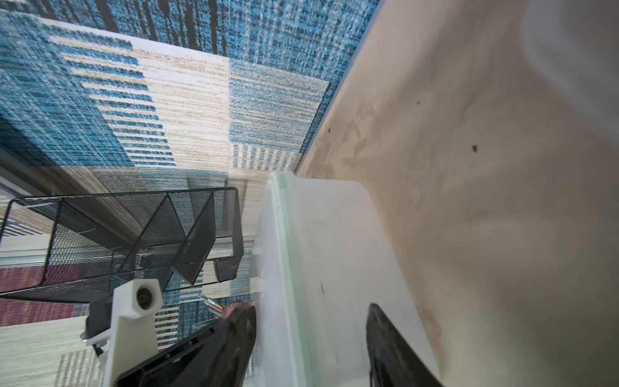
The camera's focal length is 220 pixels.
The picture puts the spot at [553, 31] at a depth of 72 millimetres.
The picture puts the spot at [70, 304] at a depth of 591 millimetres.
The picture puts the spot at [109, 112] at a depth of 262 millimetres.
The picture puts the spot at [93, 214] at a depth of 399 millimetres.
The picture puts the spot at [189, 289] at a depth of 691 millimetres.
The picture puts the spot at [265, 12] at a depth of 189 millimetres.
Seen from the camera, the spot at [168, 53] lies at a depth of 211 millimetres.
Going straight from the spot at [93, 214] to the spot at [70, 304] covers 401 millimetres.
